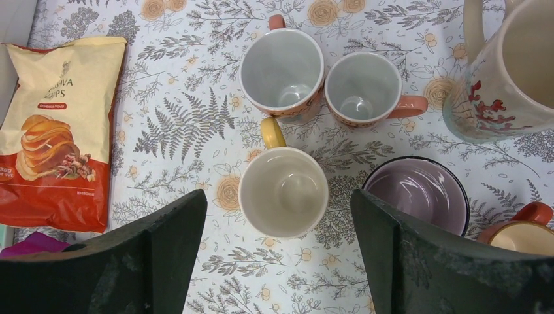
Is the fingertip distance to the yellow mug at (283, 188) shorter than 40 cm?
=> yes
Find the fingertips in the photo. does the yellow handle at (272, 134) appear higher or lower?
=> higher
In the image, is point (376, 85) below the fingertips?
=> no
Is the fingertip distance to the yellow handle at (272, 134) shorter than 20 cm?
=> yes
